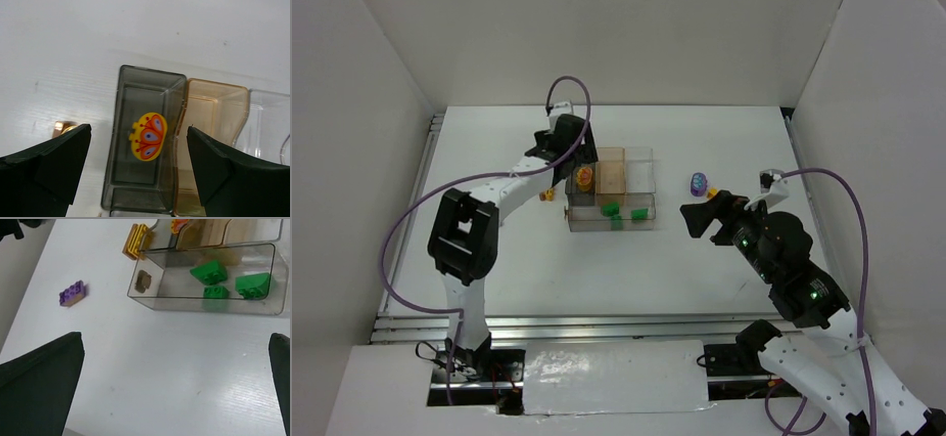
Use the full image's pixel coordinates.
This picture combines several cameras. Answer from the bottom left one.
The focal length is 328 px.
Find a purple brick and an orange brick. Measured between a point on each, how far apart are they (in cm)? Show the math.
Purple brick: pixel (73, 293), depth ≈ 66.5 cm
Orange brick: pixel (136, 240), depth ≈ 60.6 cm
Difference in the image plane ≈ 16.9 cm
Depth difference = 66.5 - 60.6 = 5.9 cm
Straight-line distance = √(difference in the image plane² + depth difference²) = √(16.9² + 5.9²) = 17.9 cm
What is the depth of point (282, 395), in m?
0.13
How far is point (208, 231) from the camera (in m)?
0.55
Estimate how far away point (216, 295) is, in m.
0.47
